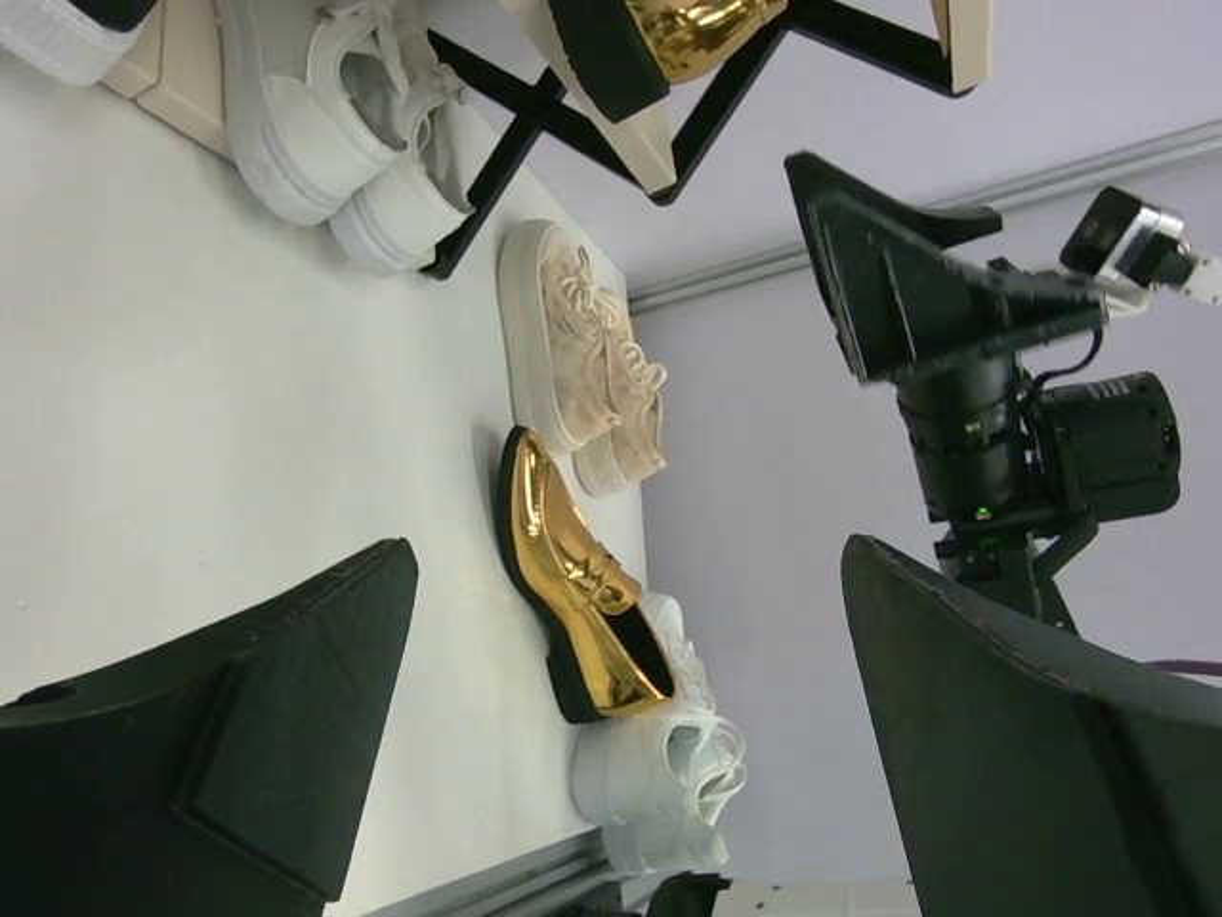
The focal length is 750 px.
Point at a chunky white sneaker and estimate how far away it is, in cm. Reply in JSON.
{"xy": [316, 81], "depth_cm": 40.6}
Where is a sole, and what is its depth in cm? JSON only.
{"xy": [617, 71], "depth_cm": 35.3}
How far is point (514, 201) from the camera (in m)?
0.801
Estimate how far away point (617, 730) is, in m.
0.702
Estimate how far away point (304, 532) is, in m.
0.460
